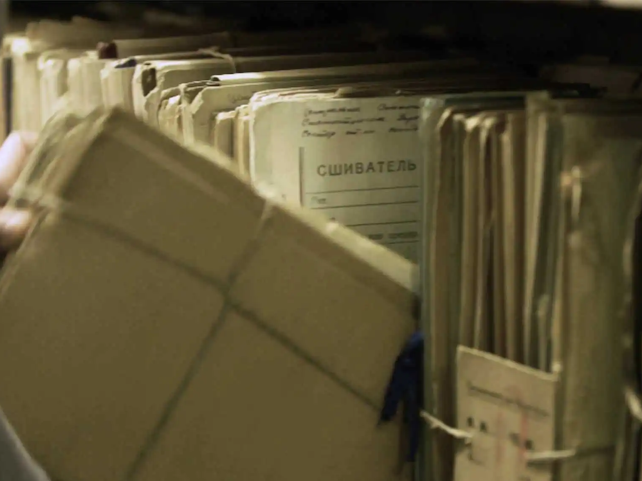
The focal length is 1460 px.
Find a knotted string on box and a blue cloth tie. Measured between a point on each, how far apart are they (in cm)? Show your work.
Knotted string on box: pixel (212, 330), depth ≈ 104.8 cm
Blue cloth tie: pixel (407, 390), depth ≈ 109.7 cm
Difference across the image ≈ 15.0 cm
Depth difference = 109.7 − 104.8 = 4.9 cm
Straight-line distance = √(difference across the image² + depth difference²) = √(15.0² + 4.9²) = 15.8 cm
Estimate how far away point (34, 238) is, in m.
1.016
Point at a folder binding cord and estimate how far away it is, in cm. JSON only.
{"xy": [529, 455], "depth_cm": 99.3}
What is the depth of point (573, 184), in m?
0.926
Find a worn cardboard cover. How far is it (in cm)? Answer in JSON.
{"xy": [199, 348], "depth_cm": 104.7}
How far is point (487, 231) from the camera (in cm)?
102.8
